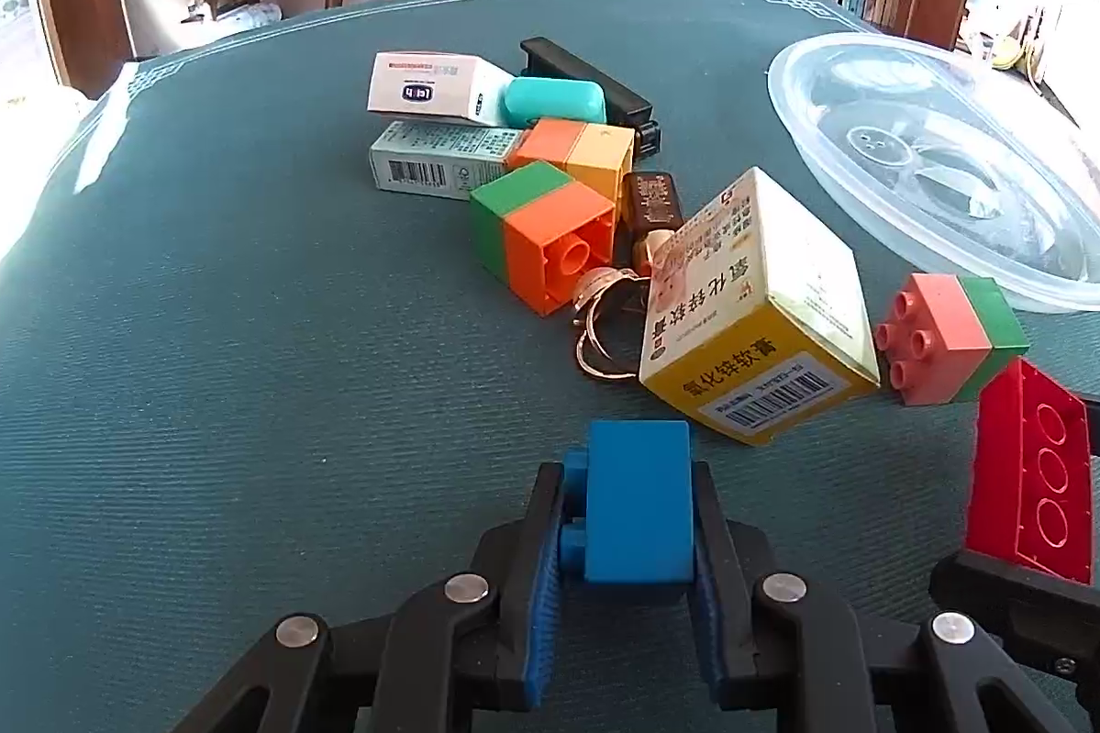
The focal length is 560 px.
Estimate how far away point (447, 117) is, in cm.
19.3
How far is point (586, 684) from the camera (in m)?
0.110
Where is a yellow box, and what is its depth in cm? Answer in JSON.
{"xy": [756, 338], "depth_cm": 12.1}
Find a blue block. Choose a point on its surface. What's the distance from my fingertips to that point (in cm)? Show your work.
Where the fingertips would meet: pixel (616, 482), depth ≈ 13.1 cm
Blue block: pixel (638, 466), depth ≈ 10.1 cm
Ahead = object depth − fingertip depth = 10.1 − 13.1 = -3.0 cm
Right of the fingertips ≈ 0.4 cm
Down from the fingertips ≈ -1.1 cm
Straight-line distance = √(ahead² + right² + down²) = √((-3.0)² + 0.4² + (-1.1)²) = 3.2 cm
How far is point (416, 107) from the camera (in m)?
0.190
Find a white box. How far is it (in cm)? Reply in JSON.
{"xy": [409, 81], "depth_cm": 18.7}
